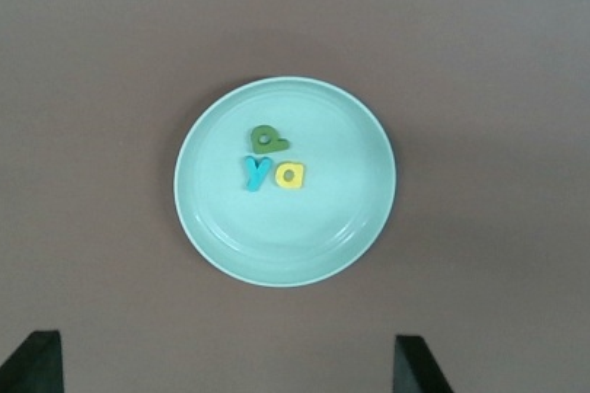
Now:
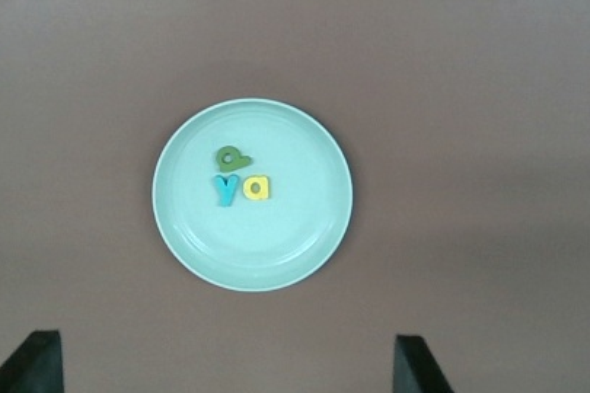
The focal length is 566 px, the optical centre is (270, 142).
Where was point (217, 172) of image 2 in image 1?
[249, 152]
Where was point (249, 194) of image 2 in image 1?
[281, 181]
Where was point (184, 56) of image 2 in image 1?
[234, 15]
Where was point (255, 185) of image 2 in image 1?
[289, 172]
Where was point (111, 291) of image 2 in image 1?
[105, 267]
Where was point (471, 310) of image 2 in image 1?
[484, 326]
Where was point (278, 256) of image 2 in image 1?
[301, 251]
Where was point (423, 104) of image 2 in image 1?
[482, 109]
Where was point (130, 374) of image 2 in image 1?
[113, 358]
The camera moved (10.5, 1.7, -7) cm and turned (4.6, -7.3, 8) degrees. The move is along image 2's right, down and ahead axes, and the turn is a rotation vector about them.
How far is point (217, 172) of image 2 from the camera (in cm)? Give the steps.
Match in image 1: (249, 152)
Lens distortion: small
Corrected for the turn = (249, 152) rotated by (-4.6, 7.3, -8) degrees = (326, 195)
Disparity in x = 326 - 217 = 109 px
Pixels from centre = 326 - 270 = 56 px
Depth = (focal length * move right - pixels from centre * move ahead) / disparity = (566 * 10.5 - 56 * (-7)) / 109 = (5943 - (-392)) / 109 = 6335 / 109 = 58.1 cm
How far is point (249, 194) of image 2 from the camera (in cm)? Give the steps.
Match in image 1: (281, 181)
Lens distortion: small
Corrected for the turn = (281, 181) rotated by (-4.6, 7.3, -8) degrees = (363, 221)
Disparity in x = 363 - 249 = 114 px
Pixels from centre = 363 - 270 = 93 px
Depth = (focal length * move right - pixels from centre * move ahead) / disparity = (566 * 10.5 - 93 * (-7)) / 114 = (5943 - (-651)) / 114 = 6594 / 114 = 57.8 cm
